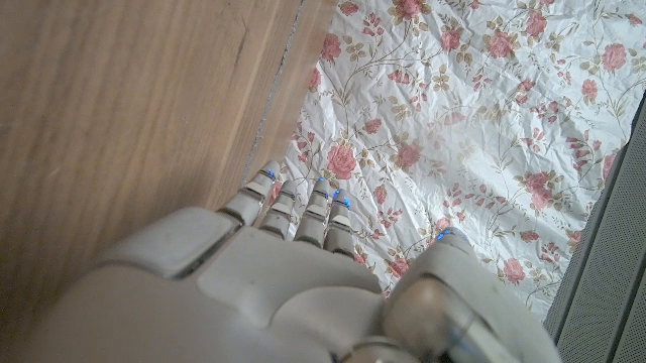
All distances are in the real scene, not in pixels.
need distance the point at (x=276, y=75) to the point at (x=554, y=139) ~70.6 centimetres
depth of the point at (x=328, y=167) ~58.2 centimetres
19 centimetres — is the point at (x=276, y=75) closer than that to the camera? (yes/no) no
Check whether the distance from the camera to the point at (x=403, y=256) is below 40 centimetres. (yes/no) no
how far away is the point at (x=554, y=139) from the camera in this shot ~57.9 centimetres
Is the point at (x=497, y=152) nearer the camera than the point at (x=119, y=174) is? (yes/no) no
